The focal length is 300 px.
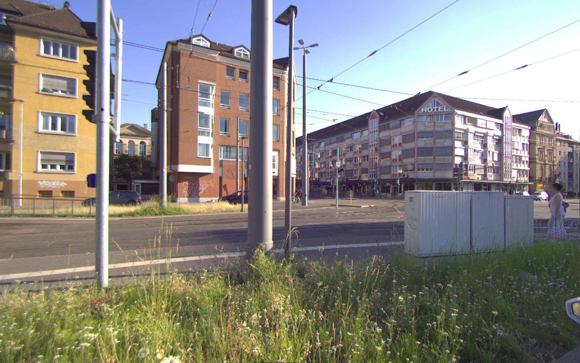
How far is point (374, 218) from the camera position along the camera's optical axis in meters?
13.9

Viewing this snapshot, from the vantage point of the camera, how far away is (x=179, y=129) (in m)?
32.5

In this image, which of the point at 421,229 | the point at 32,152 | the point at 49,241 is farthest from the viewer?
the point at 32,152

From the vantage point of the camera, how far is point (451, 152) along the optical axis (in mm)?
56119

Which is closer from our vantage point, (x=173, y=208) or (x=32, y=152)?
(x=173, y=208)

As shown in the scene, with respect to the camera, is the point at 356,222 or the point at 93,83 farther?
the point at 356,222

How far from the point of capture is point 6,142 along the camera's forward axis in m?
25.2

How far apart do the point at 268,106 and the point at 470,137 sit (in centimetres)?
6666

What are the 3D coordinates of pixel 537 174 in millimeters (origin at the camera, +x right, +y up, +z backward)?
(60979, 2185, -73858)

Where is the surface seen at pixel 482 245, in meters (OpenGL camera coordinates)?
(3.49, -1.08, -5.46)

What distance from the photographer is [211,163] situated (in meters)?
34.4

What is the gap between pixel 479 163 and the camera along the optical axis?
203 feet

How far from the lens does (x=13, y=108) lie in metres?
25.4

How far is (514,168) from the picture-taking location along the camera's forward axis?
6827 cm

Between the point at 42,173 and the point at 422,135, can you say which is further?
the point at 422,135

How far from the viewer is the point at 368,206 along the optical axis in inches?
900

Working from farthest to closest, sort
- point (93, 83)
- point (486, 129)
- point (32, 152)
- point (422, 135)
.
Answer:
1. point (486, 129)
2. point (422, 135)
3. point (32, 152)
4. point (93, 83)

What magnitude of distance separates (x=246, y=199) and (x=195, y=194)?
31571mm

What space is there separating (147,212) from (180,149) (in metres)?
17.8

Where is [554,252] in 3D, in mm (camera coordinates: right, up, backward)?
(4424, -1106, -5018)

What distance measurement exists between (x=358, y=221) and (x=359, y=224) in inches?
44.5

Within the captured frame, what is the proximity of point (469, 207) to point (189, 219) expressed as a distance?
10704mm

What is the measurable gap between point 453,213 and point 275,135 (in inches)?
1401
